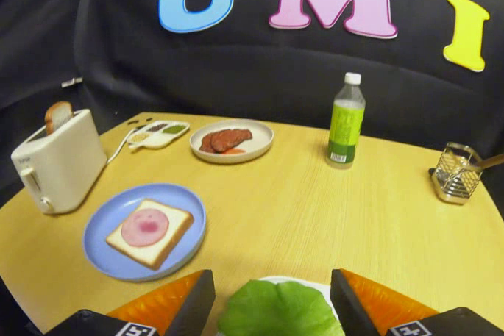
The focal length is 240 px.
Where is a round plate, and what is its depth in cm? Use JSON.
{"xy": [243, 124], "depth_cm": 62.8}
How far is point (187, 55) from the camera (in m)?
0.658
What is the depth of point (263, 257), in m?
0.309
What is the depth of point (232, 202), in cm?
40.4
